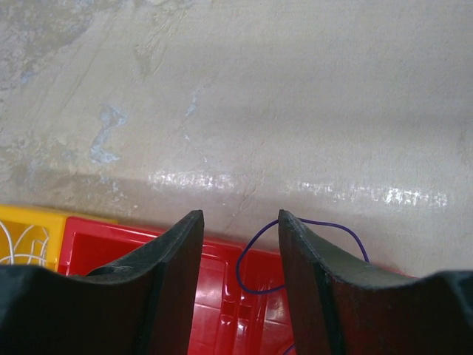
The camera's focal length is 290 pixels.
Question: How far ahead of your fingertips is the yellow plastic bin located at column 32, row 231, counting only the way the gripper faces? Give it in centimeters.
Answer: The axial distance from the jaws to the yellow plastic bin located at column 32, row 231 is 4.3 centimeters.

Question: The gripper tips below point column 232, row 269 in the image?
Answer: No.

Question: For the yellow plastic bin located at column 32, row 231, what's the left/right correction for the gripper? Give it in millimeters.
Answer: The horizontal offset in the image from the tool tip to the yellow plastic bin located at column 32, row 231 is 178 millimeters to the left.

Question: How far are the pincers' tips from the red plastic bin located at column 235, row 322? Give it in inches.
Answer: The straight-line distance between the gripper tips and the red plastic bin located at column 235, row 322 is 2.5 inches.

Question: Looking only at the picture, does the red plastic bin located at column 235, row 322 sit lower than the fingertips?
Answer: Yes.

